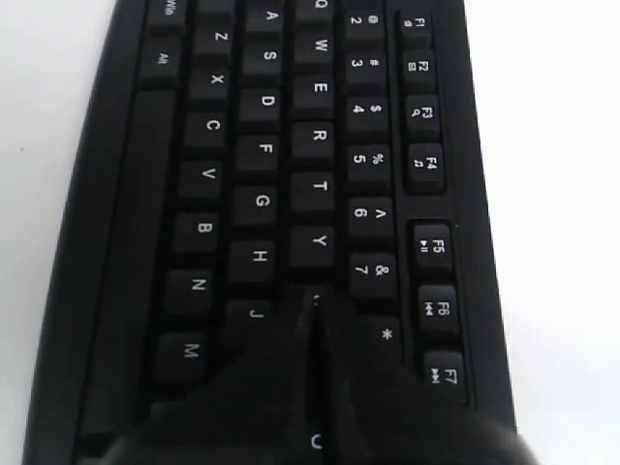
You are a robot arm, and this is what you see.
Does the keyboard at <263, 145> lie left or right of the jaws? Reply in plain English. Answer: From what I can see, left.
Tell me the up/down offset of the keyboard at <263, 145> relative to the end effector's line of sight in the wrist image. Report lengths in m. Reply in plain English. Answer: Should be 0.04 meters up.
how far is the keyboard at <263, 145> in front of gripper along the direction its pointing
Report lengths in m. Reply in plain English. Answer: About 0.06 meters along the axis.
